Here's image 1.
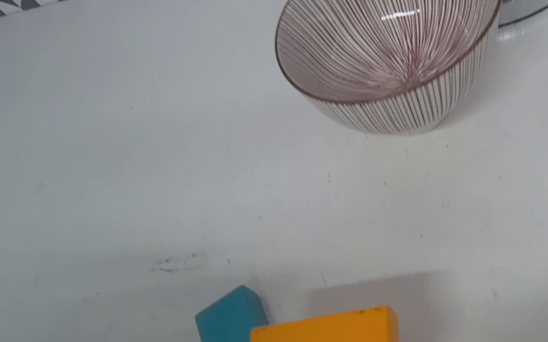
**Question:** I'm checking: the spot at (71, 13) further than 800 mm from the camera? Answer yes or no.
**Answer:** No.

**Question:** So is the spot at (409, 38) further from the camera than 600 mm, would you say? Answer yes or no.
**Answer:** No.

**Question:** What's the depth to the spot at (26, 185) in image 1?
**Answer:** That's 403 mm.

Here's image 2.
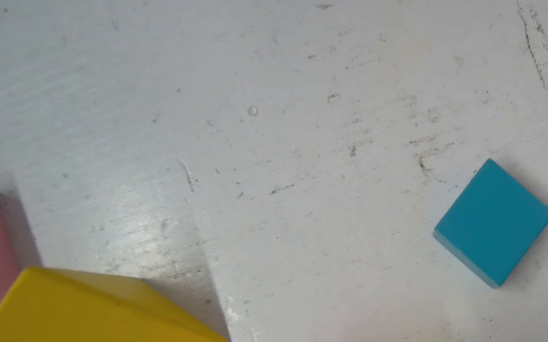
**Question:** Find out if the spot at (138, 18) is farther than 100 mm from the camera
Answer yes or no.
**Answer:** Yes.

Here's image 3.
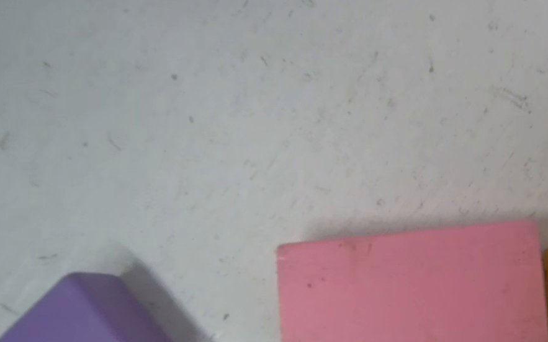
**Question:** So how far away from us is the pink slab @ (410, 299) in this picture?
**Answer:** Approximately 80 mm.

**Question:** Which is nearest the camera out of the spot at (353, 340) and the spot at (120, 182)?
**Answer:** The spot at (353, 340) sits closer.

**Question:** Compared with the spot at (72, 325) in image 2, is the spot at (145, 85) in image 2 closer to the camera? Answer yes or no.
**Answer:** No.

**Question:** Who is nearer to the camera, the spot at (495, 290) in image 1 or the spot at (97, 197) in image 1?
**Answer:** The spot at (495, 290) in image 1 is closest.

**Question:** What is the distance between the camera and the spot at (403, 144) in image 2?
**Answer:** The spot at (403, 144) in image 2 sits about 153 mm away.

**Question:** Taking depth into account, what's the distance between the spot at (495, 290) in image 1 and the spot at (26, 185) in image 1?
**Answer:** Looks like 361 mm.

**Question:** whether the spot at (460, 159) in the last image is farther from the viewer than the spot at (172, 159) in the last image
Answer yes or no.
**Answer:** No.

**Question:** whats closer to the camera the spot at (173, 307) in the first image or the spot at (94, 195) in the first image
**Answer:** The spot at (173, 307) in the first image is closest.

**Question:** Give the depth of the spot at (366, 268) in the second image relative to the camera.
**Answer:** Somewhere near 144 mm.

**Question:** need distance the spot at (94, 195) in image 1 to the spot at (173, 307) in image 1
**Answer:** About 125 mm apart.

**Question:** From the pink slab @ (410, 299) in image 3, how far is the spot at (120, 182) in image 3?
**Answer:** Somewhere around 84 mm.

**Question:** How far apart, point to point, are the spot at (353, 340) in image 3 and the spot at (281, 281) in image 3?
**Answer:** Around 19 mm, point to point.

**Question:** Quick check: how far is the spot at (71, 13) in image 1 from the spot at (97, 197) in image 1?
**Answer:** Straight line: 260 mm.

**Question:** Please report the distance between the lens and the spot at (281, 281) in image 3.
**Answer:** Depth: 91 mm.

